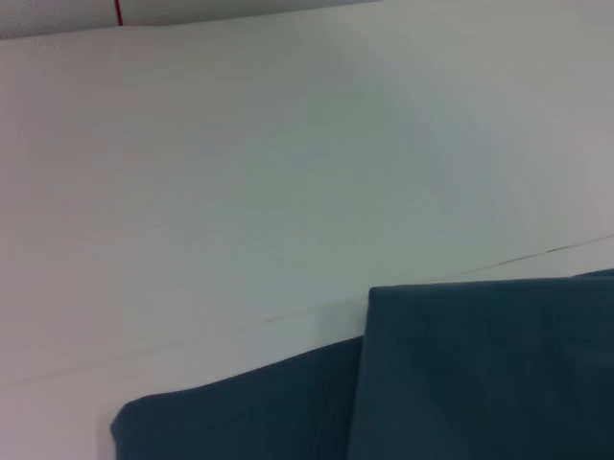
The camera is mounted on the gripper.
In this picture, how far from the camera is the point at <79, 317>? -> 0.316 m
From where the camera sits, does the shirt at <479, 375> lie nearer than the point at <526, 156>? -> yes
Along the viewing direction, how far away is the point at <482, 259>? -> 0.348 m
